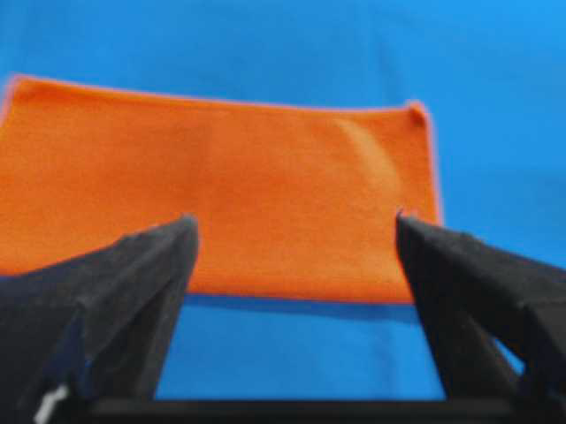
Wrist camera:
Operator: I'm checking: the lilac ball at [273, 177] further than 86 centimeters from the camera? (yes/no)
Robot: This photo doesn't show any lilac ball.
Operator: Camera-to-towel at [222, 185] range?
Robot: 36.2 centimeters
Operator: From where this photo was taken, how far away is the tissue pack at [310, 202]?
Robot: I can't spot any tissue pack.
